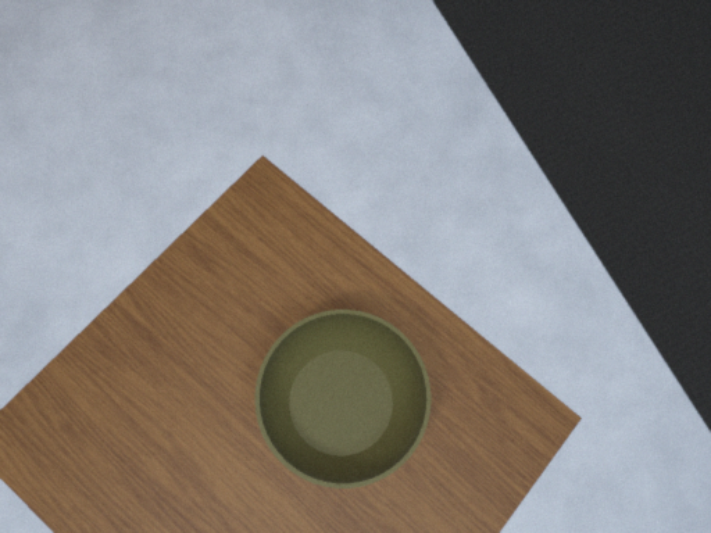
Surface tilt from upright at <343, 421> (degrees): 90
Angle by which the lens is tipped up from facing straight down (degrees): 18
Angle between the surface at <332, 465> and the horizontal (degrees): 54
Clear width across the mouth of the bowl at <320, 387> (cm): 12.3
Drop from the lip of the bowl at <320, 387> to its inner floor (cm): 4.9
